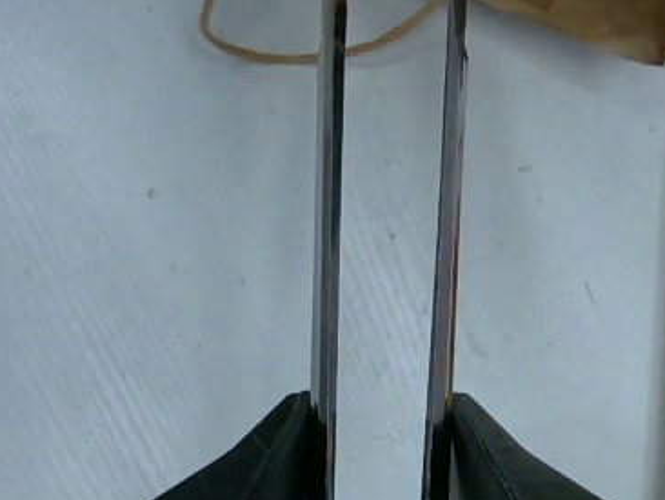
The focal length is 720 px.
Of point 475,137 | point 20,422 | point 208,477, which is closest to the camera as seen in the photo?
point 208,477

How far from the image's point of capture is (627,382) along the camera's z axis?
314 mm

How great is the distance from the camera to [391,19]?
313mm

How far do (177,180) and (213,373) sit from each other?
8.0 cm

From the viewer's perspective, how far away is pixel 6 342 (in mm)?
287

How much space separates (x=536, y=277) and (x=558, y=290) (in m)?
0.012

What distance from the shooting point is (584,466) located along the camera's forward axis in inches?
12.17

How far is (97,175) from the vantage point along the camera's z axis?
29.5 centimetres

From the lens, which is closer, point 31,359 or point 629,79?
point 31,359

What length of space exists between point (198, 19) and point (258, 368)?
0.145m

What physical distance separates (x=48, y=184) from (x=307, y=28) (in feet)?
0.404

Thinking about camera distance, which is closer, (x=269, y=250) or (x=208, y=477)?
(x=208, y=477)

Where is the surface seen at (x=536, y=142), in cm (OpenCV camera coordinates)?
(9.1, -4.8, 31.6)

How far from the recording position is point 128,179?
0.973ft

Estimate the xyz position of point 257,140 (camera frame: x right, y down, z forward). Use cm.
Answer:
(-3.1, -4.5, 30.3)

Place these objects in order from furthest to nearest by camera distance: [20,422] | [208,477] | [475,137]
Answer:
[475,137] → [20,422] → [208,477]

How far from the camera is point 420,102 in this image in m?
0.312

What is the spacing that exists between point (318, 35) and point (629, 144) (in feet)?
0.484

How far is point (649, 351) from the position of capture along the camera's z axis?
1.035 feet

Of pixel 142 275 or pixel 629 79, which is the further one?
pixel 629 79

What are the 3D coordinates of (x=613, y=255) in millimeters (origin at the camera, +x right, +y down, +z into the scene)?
(128, 2, 317)

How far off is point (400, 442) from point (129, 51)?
0.643 ft

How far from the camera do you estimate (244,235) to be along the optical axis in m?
0.300
